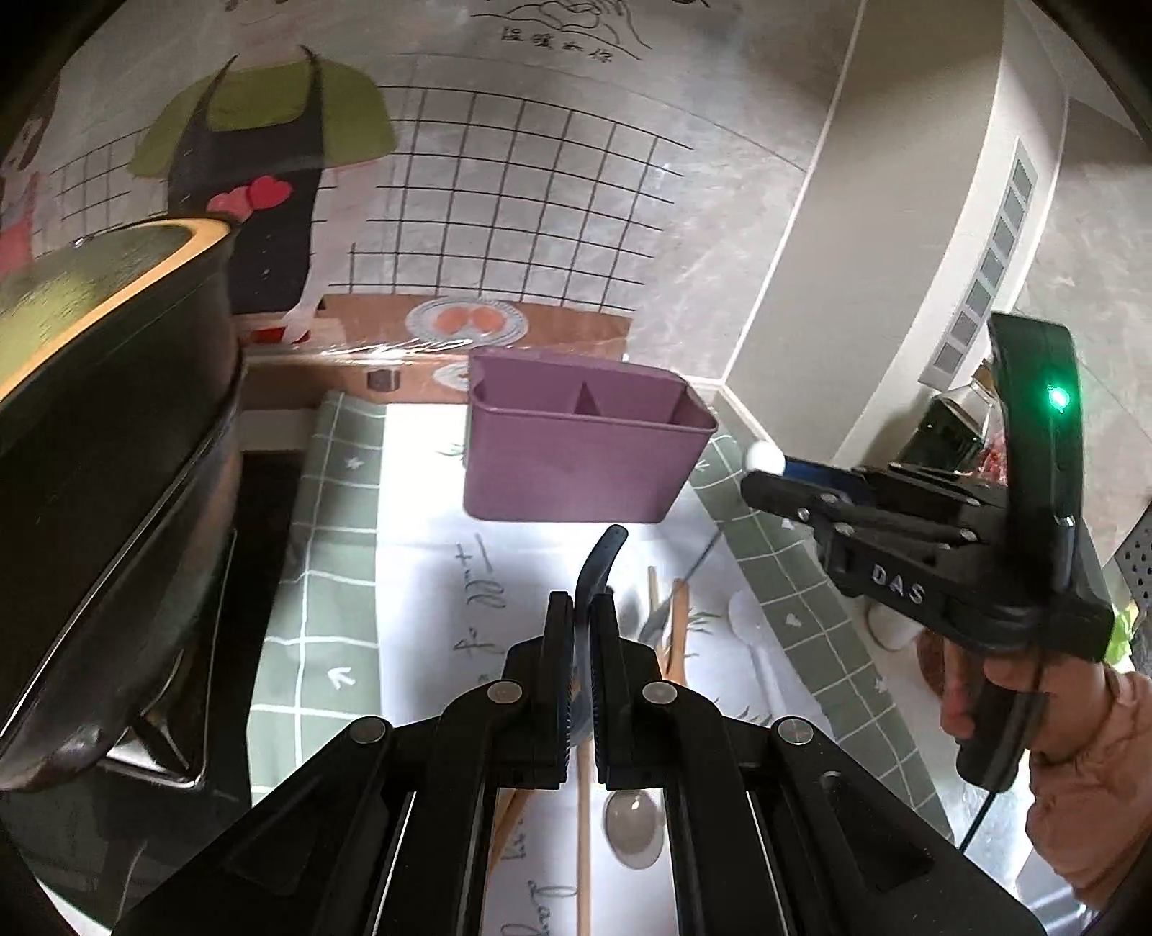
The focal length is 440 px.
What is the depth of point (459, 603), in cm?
28.5
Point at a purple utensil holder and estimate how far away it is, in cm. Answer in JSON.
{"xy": [584, 447], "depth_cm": 31.2}
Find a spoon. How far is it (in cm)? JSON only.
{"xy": [634, 821], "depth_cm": 20.0}
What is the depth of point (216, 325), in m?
0.119
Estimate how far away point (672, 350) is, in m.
0.484
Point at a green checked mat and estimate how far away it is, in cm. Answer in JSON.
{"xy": [339, 519], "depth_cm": 29.6}
